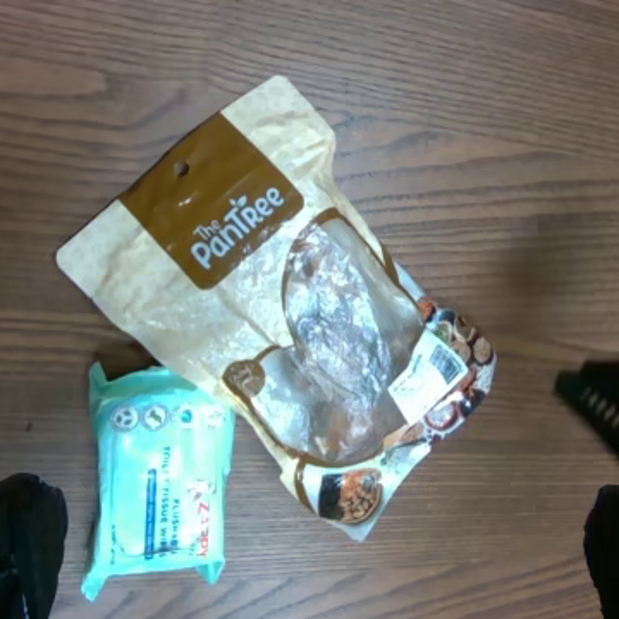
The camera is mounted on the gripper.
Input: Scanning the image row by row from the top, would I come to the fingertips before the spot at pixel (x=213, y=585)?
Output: yes
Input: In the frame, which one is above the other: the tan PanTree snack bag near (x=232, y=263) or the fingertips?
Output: the tan PanTree snack bag near (x=232, y=263)
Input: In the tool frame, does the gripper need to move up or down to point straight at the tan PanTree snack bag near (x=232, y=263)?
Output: down
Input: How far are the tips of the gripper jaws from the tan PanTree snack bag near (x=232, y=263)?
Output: 0.205 metres
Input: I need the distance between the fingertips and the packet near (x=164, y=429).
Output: 0.213 metres
